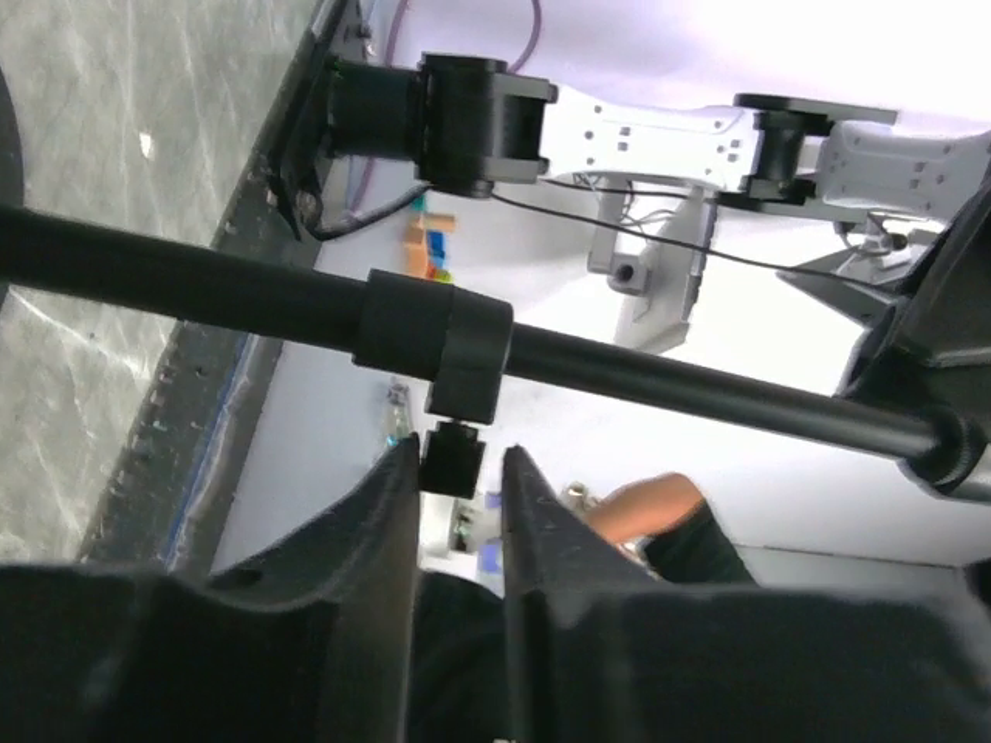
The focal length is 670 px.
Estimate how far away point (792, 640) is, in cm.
3.3
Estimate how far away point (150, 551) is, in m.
0.313
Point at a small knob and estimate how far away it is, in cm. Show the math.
Pixel: (452, 457)
Edges: (444, 494), (459, 424)
Span in pixels = sqrt((459 - 444)^2 + (494 - 424)^2) = 72 px
Actual span ≈ 1.5 cm
Depth = focal length * actual span / span in pixels = 670 * 1.5 / 72 = 14.0 cm
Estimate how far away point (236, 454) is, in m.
0.393
